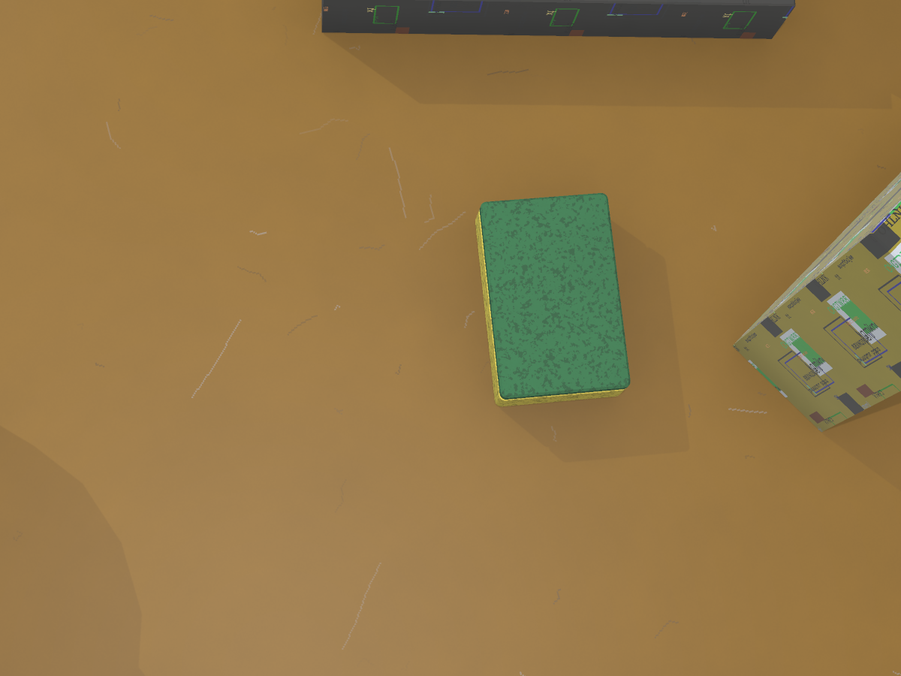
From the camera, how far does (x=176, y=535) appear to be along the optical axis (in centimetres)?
81.2

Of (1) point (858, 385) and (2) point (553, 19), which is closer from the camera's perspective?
(1) point (858, 385)

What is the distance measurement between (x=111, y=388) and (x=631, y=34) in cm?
29.6

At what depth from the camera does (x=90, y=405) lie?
2.690 ft

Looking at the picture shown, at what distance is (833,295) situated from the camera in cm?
71.7

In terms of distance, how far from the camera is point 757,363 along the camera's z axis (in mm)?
842

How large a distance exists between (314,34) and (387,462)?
0.206m

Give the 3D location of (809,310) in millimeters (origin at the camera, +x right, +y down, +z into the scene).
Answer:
(146, -11, 747)

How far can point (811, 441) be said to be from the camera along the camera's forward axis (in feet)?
2.775

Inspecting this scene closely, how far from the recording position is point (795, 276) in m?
0.861

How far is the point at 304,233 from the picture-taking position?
844 millimetres

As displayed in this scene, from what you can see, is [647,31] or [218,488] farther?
[647,31]

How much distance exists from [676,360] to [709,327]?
2.3cm

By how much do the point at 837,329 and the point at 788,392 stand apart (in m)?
0.104

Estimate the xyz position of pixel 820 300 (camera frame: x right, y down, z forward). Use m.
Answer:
(0.148, -0.015, 0.730)

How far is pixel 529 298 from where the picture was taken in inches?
32.29
